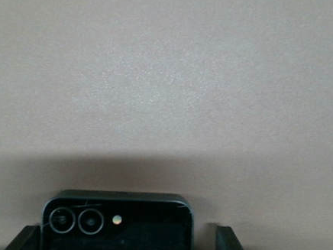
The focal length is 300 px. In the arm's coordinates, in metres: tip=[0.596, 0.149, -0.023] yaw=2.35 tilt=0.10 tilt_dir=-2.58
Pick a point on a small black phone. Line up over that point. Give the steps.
Small black phone: at (118, 247)
Where the gripper would land: (129, 232)
Gap right in the picture ≈ -0.004 m
Gap up in the picture ≈ 0.004 m
Picture right, in the arm's axes = (cos(yaw), sin(yaw)) = (cos(2.35), sin(2.35)) = (-0.703, 0.711)
Picture up, in the arm's axes = (-sin(yaw), cos(yaw)) = (-0.711, -0.703)
Move = gap right * picture right + gap up * picture up = -0.004 * (-0.703, 0.711) + 0.004 * (-0.711, -0.703) = (0.000, -0.006) m
Goal = tip + move = (0.596, 0.149) + (0.000, -0.006) = (0.596, 0.143) m
Distance to move = sqrt(0.000^2 + (-0.006)^2) = 0.006 m
Already lined up (within 0.02 m)? 0.006 < 0.02, so yes
